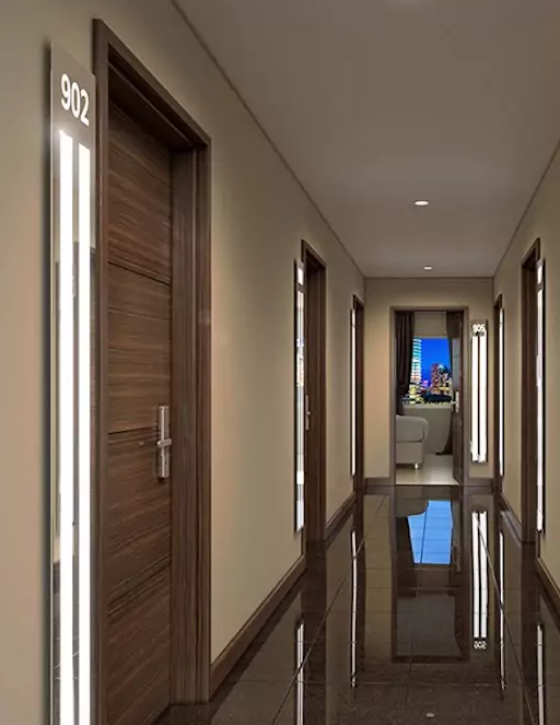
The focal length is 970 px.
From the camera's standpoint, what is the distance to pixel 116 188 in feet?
10.6

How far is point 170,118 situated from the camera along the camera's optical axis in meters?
3.54

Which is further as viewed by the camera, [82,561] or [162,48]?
[162,48]

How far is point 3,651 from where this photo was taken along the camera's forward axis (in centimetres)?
214

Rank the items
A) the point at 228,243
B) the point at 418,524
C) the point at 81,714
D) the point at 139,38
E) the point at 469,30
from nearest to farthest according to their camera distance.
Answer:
the point at 81,714
the point at 139,38
the point at 469,30
the point at 228,243
the point at 418,524

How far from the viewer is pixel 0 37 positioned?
7.08ft

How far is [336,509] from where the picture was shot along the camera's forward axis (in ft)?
29.2

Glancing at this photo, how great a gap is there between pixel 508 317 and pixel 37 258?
25.8 feet

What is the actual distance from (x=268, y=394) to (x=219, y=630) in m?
1.63

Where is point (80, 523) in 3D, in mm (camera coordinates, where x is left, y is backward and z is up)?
(520, -2541, -419)

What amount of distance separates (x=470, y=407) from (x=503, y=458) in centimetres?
191

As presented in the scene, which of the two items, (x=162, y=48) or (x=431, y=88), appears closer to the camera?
(x=162, y=48)

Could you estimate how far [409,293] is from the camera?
12.3 meters

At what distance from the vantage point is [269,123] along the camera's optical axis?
5.10 metres

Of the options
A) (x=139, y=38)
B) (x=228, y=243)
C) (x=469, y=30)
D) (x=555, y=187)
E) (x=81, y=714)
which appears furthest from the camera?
(x=555, y=187)

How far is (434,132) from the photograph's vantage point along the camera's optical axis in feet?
17.2

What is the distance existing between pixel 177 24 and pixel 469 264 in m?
7.58

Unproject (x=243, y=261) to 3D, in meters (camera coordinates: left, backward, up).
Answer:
(0.18, -4.73, 0.49)

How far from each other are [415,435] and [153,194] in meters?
11.6

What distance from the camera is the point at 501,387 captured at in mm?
10559

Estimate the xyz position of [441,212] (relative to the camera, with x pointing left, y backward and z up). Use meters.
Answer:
(-1.25, -7.56, 1.16)

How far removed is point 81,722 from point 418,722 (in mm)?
1556
